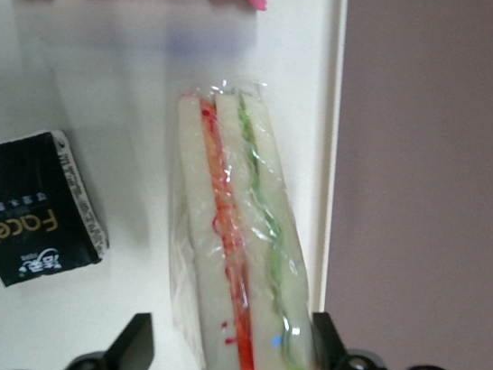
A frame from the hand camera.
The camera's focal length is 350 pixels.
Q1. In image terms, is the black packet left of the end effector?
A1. Yes

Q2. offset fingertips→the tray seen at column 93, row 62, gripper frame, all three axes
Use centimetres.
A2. The fingertips need to go 7.8 cm left, 12.3 cm up and 4.6 cm forward.

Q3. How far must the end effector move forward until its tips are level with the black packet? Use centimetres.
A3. Estimated 2.2 cm.

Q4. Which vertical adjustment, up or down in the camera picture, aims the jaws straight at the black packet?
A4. Move the hand up.

